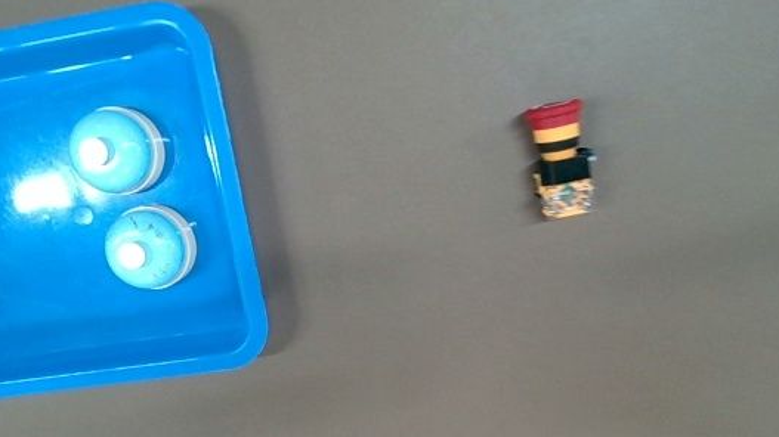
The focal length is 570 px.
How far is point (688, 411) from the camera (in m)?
0.45
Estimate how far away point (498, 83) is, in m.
0.40
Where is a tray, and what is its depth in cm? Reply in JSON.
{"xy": [50, 335], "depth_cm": 47.4}
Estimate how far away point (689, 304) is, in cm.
43.3
